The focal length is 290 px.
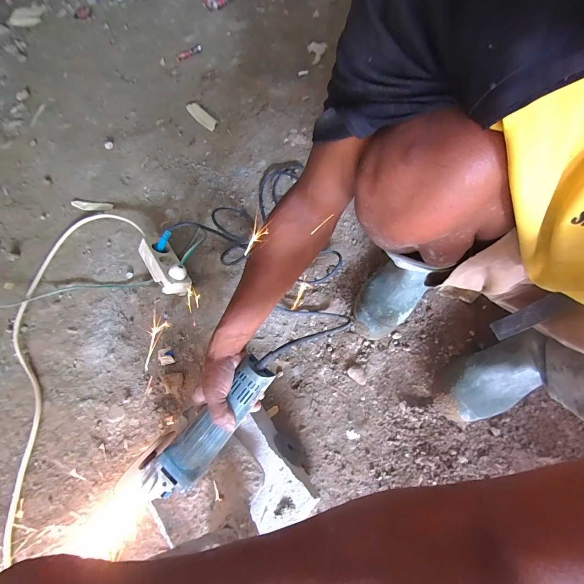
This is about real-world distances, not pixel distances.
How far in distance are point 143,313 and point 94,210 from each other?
0.335 metres

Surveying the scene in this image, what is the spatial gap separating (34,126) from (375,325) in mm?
1135

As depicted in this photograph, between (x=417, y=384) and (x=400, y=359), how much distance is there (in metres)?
0.056

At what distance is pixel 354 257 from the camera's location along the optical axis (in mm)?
635

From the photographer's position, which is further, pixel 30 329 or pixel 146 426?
pixel 30 329

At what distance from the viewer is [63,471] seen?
0.552 metres

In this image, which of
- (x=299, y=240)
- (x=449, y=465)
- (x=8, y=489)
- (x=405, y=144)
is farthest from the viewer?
(x=8, y=489)

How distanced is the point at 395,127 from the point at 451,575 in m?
0.281

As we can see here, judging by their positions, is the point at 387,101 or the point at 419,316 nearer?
the point at 387,101

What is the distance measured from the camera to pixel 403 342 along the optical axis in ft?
1.861

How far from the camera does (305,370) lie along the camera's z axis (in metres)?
0.580

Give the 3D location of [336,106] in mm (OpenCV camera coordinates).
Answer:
(34, -141, 216)

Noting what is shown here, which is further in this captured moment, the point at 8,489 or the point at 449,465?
the point at 8,489

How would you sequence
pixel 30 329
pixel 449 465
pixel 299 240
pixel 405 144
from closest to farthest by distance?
pixel 405 144 < pixel 299 240 < pixel 449 465 < pixel 30 329

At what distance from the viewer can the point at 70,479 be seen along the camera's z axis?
547 millimetres

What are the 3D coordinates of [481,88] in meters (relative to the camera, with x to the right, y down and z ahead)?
(0.088, -0.094, 0.130)

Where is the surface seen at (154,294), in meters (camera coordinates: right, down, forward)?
(-0.311, 0.006, 0.657)

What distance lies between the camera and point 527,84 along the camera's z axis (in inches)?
4.77

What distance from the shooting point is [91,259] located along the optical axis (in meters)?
0.719

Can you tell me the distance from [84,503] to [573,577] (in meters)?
0.685

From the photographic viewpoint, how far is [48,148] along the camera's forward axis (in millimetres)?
848

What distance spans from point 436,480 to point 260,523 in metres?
0.307

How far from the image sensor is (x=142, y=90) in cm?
91.1
